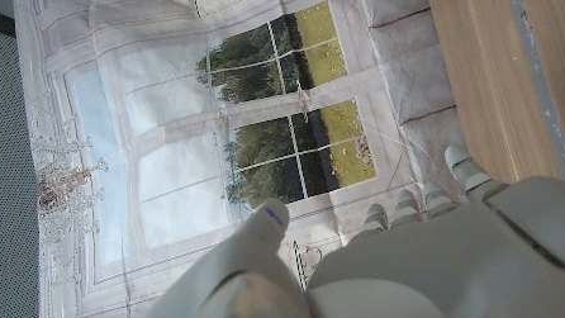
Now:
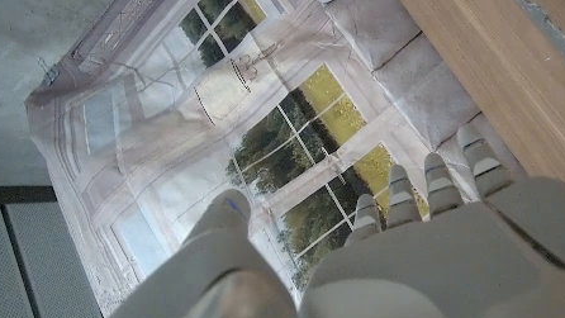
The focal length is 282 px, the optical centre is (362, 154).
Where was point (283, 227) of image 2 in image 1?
[233, 139]
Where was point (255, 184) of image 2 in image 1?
[220, 88]
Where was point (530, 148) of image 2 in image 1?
[482, 152]
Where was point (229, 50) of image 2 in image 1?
out of view
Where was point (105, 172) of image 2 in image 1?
[72, 19]
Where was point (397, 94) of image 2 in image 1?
[385, 58]
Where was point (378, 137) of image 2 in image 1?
[353, 92]
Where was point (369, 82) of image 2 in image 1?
[363, 37]
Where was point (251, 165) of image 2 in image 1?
[223, 69]
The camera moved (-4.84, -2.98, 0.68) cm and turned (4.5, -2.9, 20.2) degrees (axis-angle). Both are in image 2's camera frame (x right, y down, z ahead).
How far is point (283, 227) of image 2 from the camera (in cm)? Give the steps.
Same point in image 1: (233, 139)
Lens distortion: small, but non-square pixels can throw off triangulation
Depth ≈ 49.6 cm
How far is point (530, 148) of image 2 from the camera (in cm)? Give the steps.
Same point in image 1: (482, 152)
Lens distortion: small
Corrected for the turn = (482, 152) rotated by (-4.5, 2.9, -20.2) degrees = (494, 129)
Shift in x = 494 − 530 = -36 px
Pixels from centre = 494 − 362 = 132 px
Depth = (focal length × move right − pixels from centre × move ahead) ÷ shift = (282 × (-4.84) − 132 × 0.68) ÷ (-36) = (-1364.88 − 89.76) ÷ (-36) = -1454.64 ÷ (-36) = 40.4 cm
